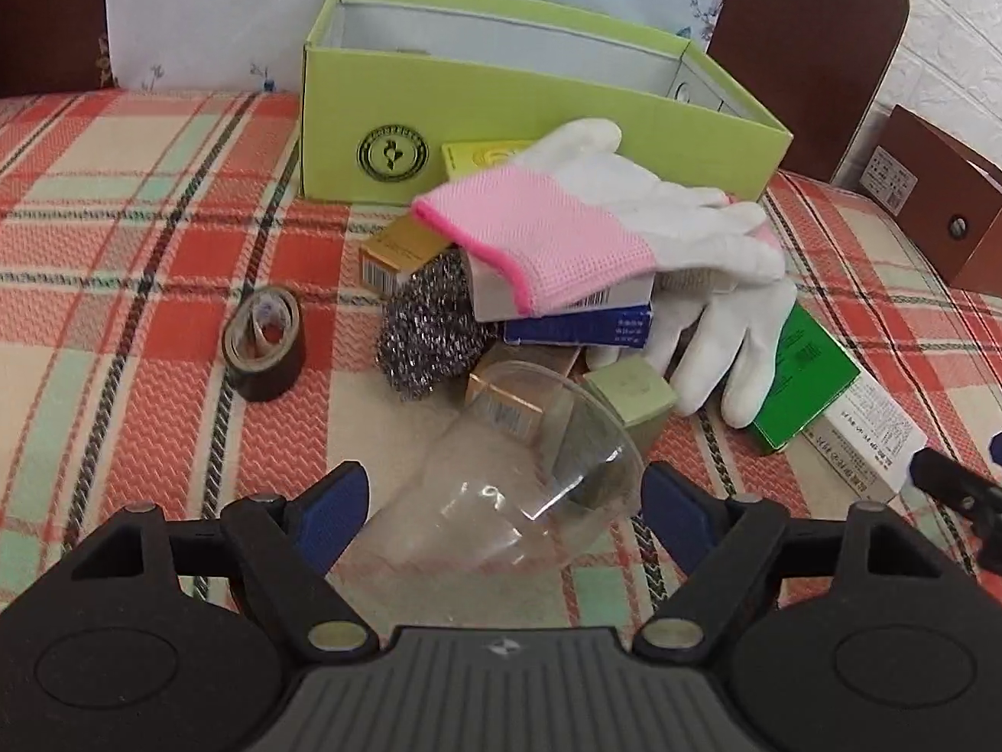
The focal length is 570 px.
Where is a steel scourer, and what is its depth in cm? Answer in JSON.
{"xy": [428, 327], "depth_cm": 19.7}
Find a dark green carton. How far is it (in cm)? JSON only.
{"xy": [802, 381], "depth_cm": 23.3}
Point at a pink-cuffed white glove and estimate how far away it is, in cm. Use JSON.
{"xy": [588, 213], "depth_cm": 20.0}
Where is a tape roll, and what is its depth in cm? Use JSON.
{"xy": [264, 343], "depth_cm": 20.1}
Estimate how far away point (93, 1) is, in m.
0.289
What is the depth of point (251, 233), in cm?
25.7
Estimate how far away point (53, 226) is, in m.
0.226
